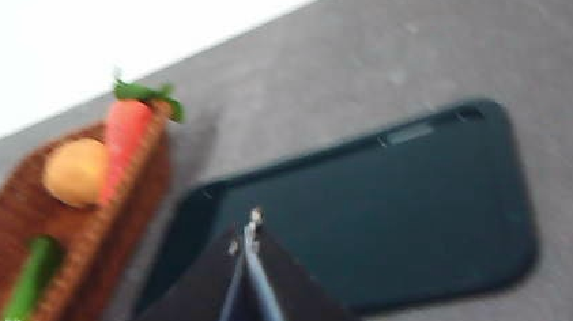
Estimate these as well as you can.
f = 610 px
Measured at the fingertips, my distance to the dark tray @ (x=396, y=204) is 10.9 inches.
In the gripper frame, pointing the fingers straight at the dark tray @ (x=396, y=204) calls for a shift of 3.8 inches right and 4.6 inches down.
